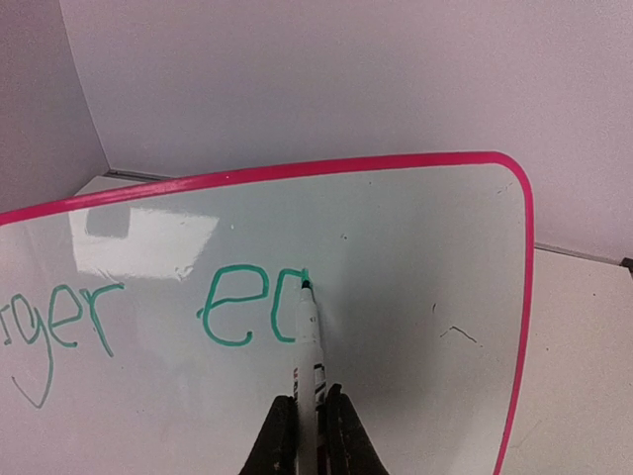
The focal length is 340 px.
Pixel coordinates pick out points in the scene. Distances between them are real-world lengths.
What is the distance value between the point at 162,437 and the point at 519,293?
18.5cm

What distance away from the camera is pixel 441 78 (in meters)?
0.382

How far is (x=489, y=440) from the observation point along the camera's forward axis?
15.2 cm

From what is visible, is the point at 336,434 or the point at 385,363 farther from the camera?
the point at 385,363

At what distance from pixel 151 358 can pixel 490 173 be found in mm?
169

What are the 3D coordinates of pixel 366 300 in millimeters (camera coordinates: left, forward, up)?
(-23, 134, -25)

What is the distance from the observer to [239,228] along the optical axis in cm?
12.7

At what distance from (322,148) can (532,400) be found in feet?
1.473

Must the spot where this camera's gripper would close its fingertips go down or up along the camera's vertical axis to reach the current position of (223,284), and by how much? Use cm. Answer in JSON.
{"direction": "up", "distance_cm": 3.3}

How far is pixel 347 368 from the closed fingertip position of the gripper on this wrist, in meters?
0.046

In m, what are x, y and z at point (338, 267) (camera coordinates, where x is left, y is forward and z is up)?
(-0.011, 0.132, -0.012)

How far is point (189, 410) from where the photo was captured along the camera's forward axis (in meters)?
0.133

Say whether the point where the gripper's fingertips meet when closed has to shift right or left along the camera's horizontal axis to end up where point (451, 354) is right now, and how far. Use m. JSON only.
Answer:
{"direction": "right", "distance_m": 0.063}

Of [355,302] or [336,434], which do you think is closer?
[336,434]

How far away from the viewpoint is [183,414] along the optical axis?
13.3 cm

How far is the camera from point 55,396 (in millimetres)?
127

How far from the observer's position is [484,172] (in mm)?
136

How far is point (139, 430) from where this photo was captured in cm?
13.3

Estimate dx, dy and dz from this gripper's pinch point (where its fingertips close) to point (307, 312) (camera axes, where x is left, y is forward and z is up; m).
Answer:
(0.003, 0.033, 0.023)

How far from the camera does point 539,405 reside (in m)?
0.281

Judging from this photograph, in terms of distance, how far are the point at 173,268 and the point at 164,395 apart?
0.194 ft

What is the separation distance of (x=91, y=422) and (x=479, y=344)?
0.639 ft

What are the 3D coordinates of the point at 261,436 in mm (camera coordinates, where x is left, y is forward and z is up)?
(11, 68, -45)

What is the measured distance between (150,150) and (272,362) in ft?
2.145
